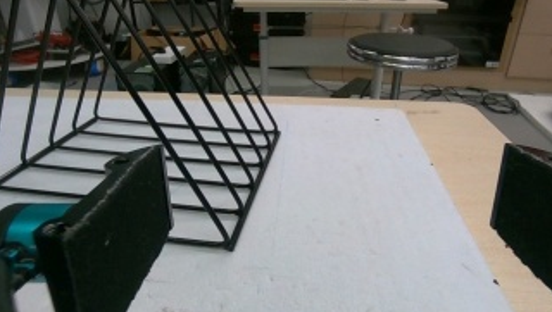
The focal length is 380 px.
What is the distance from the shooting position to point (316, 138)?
0.35m

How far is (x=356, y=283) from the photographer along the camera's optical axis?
19.8 centimetres

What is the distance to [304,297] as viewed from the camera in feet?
0.63

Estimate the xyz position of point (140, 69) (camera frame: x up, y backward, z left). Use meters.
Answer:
(0.360, -1.572, 0.561)

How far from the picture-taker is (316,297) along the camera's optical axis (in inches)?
7.50

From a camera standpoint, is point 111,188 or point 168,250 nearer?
point 111,188

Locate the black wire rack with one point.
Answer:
(111, 104)

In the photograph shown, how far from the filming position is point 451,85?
2.44m

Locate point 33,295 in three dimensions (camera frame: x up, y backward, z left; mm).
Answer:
(-71, -194, 122)

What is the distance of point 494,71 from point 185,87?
1.95m

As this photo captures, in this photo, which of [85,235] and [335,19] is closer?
[85,235]

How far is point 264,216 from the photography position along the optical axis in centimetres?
24.9

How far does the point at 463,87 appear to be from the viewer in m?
2.43

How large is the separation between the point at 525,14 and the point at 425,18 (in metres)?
0.57

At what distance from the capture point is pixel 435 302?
7.32 inches

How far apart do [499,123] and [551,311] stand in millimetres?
2045

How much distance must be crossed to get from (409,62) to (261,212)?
0.85 metres
